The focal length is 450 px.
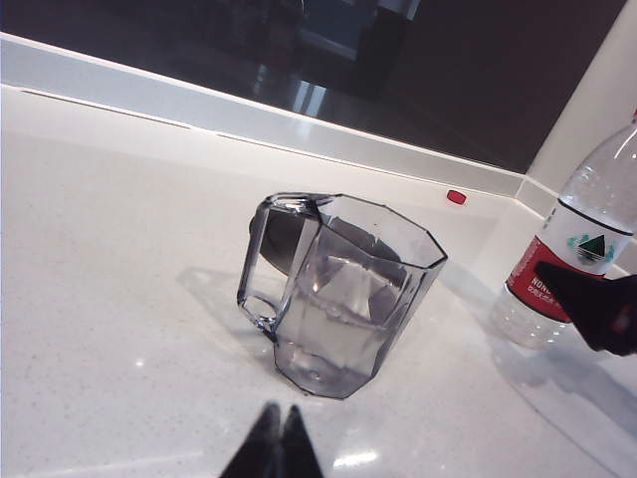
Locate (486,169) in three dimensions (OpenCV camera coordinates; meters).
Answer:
(0.321, -0.142, 0.915)

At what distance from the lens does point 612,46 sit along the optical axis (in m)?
0.853

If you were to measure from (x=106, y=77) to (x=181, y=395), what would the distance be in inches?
18.91

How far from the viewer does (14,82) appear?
533mm

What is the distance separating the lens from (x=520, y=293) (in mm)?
412

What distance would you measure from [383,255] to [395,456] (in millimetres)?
115

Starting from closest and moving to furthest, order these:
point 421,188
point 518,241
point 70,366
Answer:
point 70,366, point 518,241, point 421,188

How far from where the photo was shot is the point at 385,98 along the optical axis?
2.486 ft

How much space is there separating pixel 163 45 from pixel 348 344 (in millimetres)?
513

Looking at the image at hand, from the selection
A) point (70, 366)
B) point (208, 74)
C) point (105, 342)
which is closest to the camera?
point (70, 366)

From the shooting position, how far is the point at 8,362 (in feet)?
0.715

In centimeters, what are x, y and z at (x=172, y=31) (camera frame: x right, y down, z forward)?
(-19.9, -26.9, 58.6)

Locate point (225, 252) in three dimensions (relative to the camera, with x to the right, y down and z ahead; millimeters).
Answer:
(-85, 10, 377)

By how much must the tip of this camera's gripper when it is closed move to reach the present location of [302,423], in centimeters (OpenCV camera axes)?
(-0.4, 6.2, 15.3)

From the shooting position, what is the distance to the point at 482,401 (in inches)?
12.65

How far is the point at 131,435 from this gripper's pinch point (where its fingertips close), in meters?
0.148

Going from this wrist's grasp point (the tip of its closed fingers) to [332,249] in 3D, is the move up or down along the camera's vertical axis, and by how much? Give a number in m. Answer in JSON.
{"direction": "up", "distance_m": 0.033}

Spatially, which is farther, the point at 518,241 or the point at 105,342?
the point at 518,241

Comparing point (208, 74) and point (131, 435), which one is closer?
point (131, 435)

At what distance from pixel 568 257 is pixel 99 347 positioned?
0.351 meters

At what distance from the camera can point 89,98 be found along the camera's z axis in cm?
57.3

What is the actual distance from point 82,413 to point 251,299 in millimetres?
115

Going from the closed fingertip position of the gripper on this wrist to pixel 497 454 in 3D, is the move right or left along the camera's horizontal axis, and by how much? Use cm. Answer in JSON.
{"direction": "right", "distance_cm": 11.4}

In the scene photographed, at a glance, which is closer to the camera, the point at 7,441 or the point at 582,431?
the point at 7,441

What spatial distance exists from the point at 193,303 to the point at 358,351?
0.395 feet

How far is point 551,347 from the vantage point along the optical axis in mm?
435

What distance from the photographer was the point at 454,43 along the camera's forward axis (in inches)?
29.52
